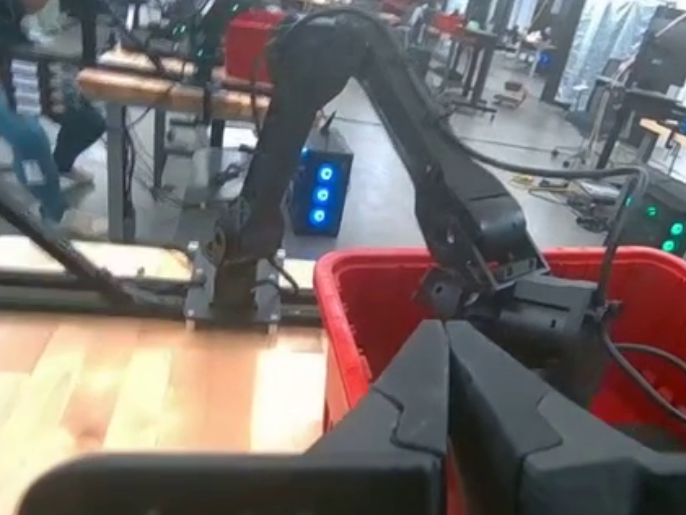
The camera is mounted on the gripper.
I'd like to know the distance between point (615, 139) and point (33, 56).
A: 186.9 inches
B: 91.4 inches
A
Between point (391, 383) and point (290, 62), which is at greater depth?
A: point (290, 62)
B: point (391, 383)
A
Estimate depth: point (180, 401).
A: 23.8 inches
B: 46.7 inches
A
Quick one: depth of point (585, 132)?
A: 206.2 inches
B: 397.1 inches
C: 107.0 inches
A
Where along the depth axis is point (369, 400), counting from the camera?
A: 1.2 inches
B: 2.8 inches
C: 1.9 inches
B
